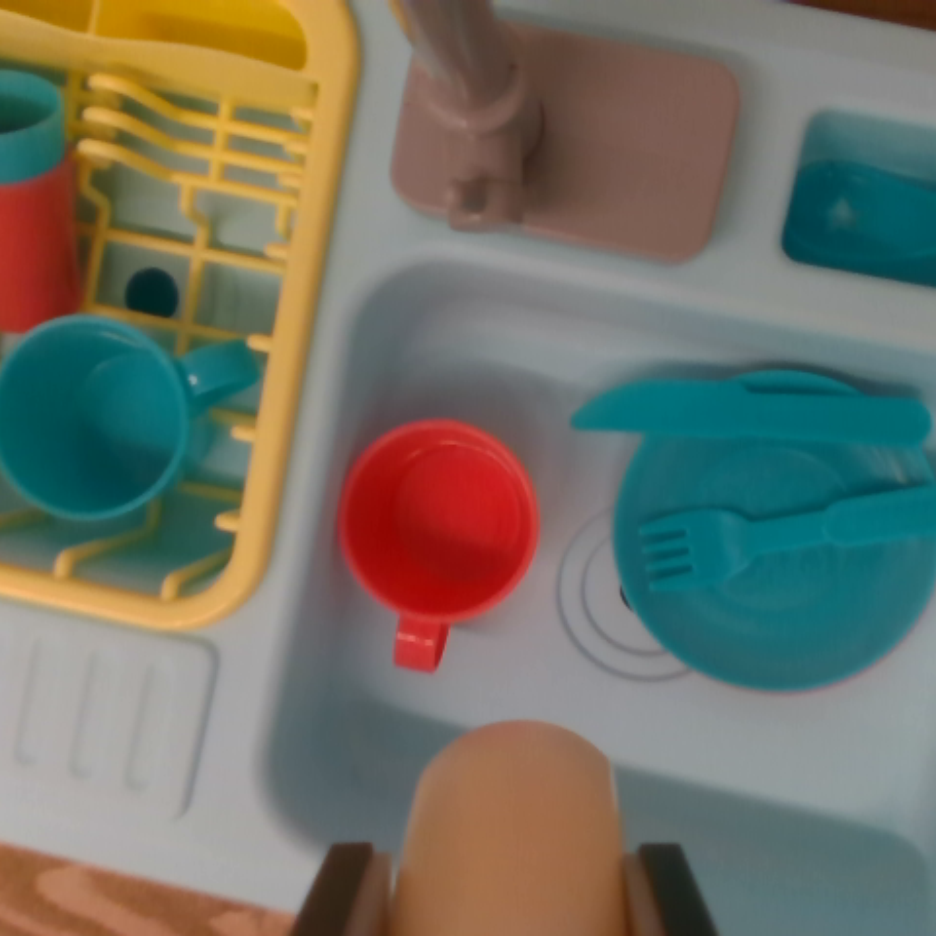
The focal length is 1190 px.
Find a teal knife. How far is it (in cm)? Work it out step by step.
Location: (654, 408)
Endpoints: (588, 403), (929, 418)
Apparent span = √((929 − 588)² + (418 − 403)²) = 341 px
Physical span ≈ 10.1 cm
Depth = focal length × physical span / apparent span = 1190 × 10.1 / 341 = 35.2 cm
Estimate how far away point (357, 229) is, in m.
0.322
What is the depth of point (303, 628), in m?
0.342
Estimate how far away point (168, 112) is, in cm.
35.5
